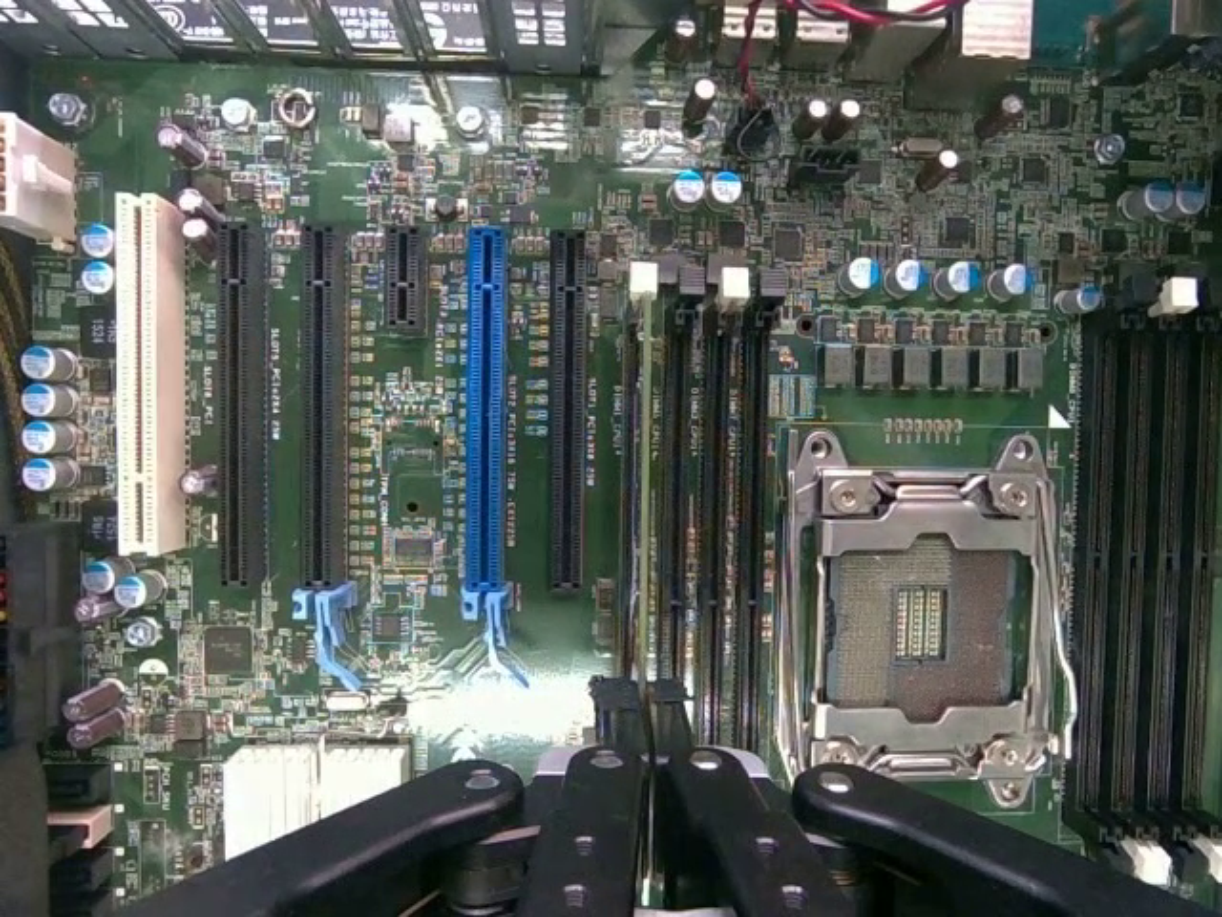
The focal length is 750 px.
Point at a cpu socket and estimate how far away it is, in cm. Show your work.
Location: (919, 610)
Edge pixels: (923, 778), (932, 470)
Apparent size = √((932 - 923)² + (778 - 470)²) = 308 px
Physical size ≈ 8.3 cm
Distance from the camera = focal length · physical size / apparent size = 750 · 8.3 / 308 = 20.2 cm
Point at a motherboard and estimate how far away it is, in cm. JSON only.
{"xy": [455, 400], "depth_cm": 19.6}
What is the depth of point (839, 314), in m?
0.200
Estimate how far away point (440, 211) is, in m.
0.193
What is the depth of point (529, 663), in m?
0.199
